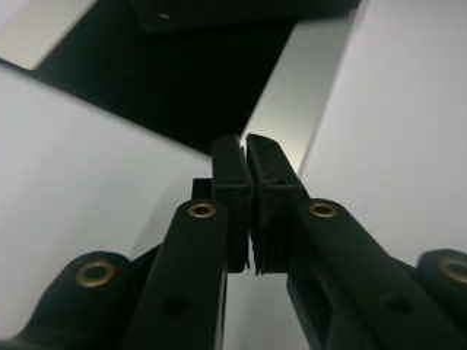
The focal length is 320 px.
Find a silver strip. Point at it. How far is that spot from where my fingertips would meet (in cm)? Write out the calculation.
Where the fingertips would meet: at (235, 161), depth ≈ 10.8 cm
Silver strip: at (307, 94), depth ≈ 16.3 cm
Ahead = object depth - fingertip depth = 16.3 - 10.8 = 5.5 cm
Right of the fingertips ≈ 3.9 cm
Down from the fingertips ≈ -3.7 cm
Straight-line distance = √(ahead² + right² + down²) = √(5.5² + 3.9² + (-3.7)²) = 7.7 cm
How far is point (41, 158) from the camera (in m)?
0.134
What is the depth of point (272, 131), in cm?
15.1
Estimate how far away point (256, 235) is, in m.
0.084
